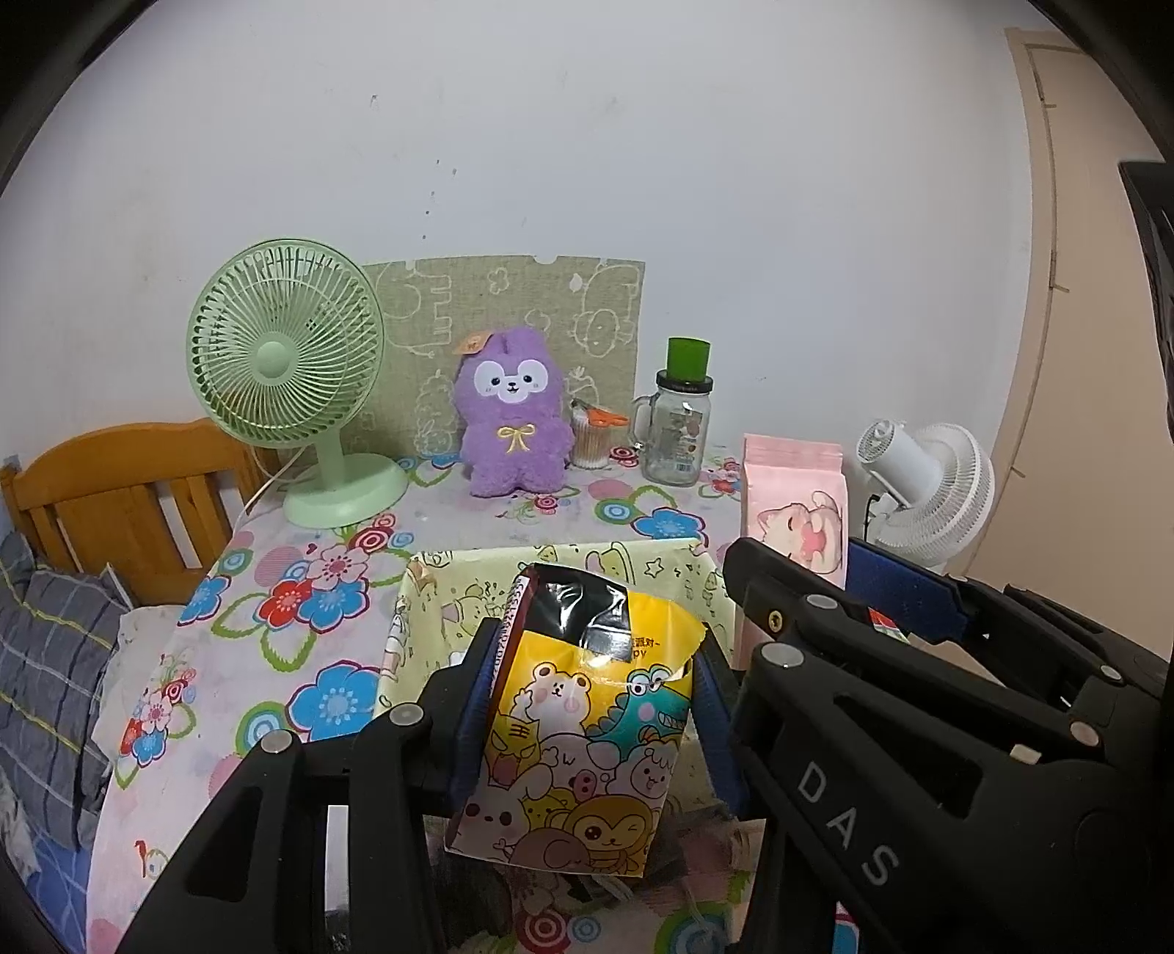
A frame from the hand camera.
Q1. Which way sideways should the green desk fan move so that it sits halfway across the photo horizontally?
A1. Right.

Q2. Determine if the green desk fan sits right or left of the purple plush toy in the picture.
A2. Left.

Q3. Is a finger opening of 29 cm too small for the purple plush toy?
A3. No.

